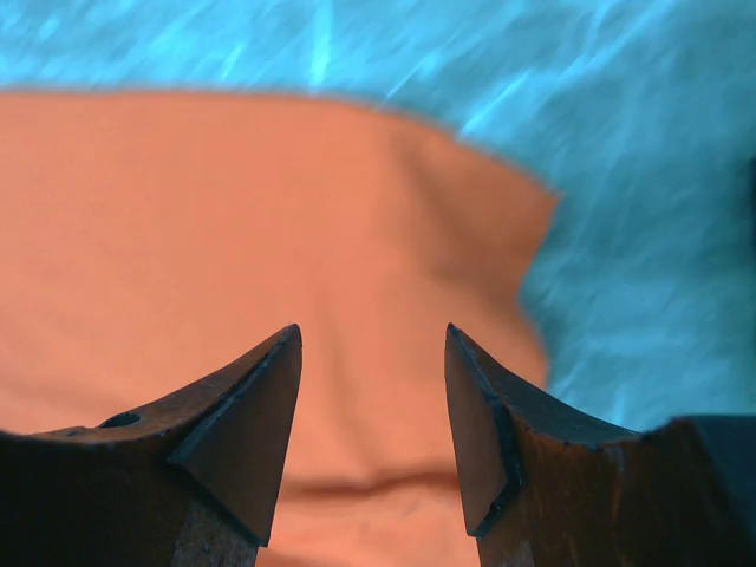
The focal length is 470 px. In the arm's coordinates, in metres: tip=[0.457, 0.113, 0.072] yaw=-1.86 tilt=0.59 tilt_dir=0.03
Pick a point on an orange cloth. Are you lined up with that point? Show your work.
Orange cloth: at (177, 225)
Where the gripper would land: (402, 285)
Error right in the picture ≈ -0.104 m
Error up in the picture ≈ 0.023 m
Picture right, in the arm's axes = (cos(yaw), sin(yaw)) = (cos(-1.86), sin(-1.86)) = (-0.285, -0.958)
Picture up, in the arm's axes = (-sin(yaw), cos(yaw)) = (0.958, -0.285)
Move = error right × picture right + error up × picture up = -0.104 × (-0.285, -0.958) + 0.023 × (0.958, -0.285) = (0.052, 0.093) m
New position = tip + move = (0.457, 0.113) + (0.052, 0.093) = (0.509, 0.206) m
Length of the move = √(0.052² + 0.093²) = 0.107 m
Lined up (within 0.02 m)? 0.107 ≥ 0.02, so no
